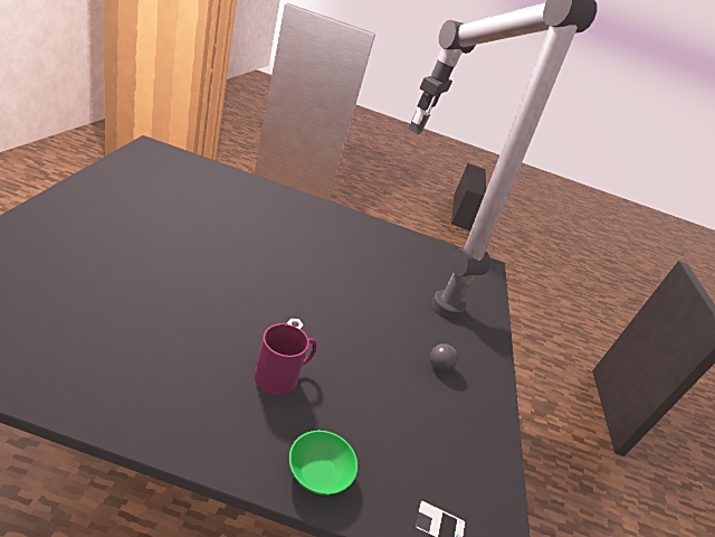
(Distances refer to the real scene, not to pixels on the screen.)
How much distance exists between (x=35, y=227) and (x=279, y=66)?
158.7cm

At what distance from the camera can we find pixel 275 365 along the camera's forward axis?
3.278ft

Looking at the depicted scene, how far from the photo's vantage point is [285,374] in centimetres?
101.4

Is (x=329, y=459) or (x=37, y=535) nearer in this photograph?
(x=329, y=459)

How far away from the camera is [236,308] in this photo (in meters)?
1.220

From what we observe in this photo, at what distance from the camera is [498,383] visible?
1.266 metres

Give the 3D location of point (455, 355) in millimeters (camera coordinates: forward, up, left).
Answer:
(1212, -206, -232)

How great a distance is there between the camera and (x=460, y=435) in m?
1.097

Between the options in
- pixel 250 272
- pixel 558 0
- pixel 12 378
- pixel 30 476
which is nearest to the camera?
pixel 12 378

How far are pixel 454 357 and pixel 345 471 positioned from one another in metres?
0.404

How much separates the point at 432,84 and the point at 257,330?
2.693 ft

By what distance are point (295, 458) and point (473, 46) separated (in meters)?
1.133

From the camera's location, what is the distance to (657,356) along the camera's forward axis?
2206mm

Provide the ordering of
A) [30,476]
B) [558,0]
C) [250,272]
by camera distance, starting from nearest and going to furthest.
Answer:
[558,0] → [250,272] → [30,476]

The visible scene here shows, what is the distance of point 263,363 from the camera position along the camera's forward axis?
101.6 cm

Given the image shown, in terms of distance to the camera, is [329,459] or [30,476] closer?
[329,459]

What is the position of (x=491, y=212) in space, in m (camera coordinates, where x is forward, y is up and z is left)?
(1.261, 0.140, -0.330)

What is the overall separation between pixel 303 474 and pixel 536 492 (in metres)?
1.420

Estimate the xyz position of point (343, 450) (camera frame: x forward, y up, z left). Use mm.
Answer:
(956, -340, 26)

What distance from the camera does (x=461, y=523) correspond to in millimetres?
932

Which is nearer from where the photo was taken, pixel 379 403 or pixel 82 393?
pixel 82 393

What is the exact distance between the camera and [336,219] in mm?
1690

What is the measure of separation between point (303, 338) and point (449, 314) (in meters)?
0.511
